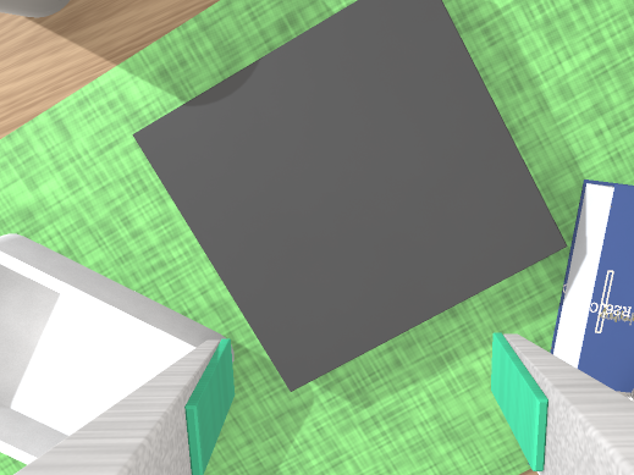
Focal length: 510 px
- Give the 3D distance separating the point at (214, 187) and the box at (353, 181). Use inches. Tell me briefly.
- Approximately 2.8 in.
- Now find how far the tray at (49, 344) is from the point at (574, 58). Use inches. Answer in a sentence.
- My estimate is 13.3 in.
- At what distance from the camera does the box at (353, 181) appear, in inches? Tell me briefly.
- Somewhere near 10.1 in.
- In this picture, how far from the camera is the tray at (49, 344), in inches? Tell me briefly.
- 12.1 in or so.
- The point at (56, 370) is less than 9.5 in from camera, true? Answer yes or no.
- No
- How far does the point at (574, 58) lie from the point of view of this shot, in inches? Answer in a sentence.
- The camera is 10.3 in from the point at (574, 58).
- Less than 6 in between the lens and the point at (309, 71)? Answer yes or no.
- No
